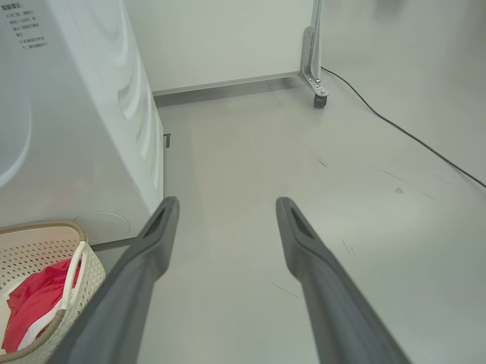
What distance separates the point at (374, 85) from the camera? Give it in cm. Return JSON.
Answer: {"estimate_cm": 99.7}
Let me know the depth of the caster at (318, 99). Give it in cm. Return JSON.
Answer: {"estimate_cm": 88.2}
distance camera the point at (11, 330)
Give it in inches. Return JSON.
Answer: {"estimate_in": 13.2}
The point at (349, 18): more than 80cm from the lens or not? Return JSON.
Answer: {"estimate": true}
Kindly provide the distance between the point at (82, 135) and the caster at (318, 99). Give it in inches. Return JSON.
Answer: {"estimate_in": 30.3}
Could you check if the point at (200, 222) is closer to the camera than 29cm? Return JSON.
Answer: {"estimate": false}
